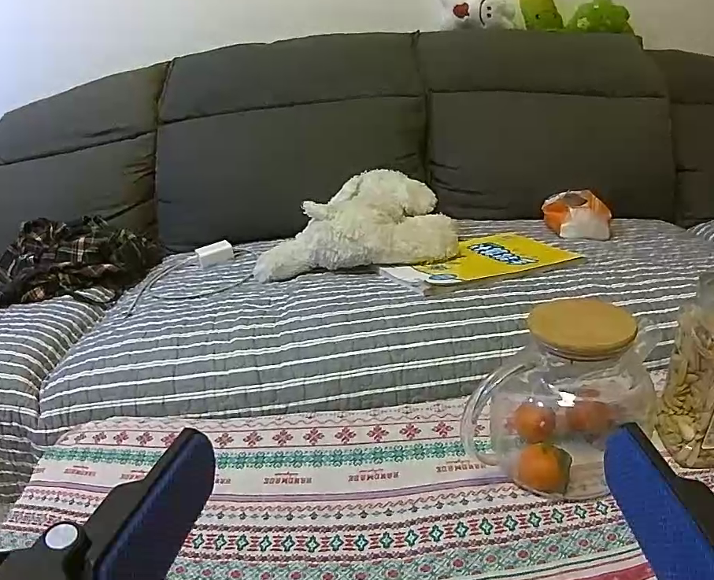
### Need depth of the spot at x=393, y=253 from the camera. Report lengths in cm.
Approximately 65.7 centimetres.

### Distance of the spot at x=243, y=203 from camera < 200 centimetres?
Yes

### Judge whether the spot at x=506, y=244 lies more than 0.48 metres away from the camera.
Yes

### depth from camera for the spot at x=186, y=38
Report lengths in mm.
1068 millimetres.

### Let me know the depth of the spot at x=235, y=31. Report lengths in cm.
106.6 centimetres from the camera.

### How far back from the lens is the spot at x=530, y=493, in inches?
13.1 inches from the camera.

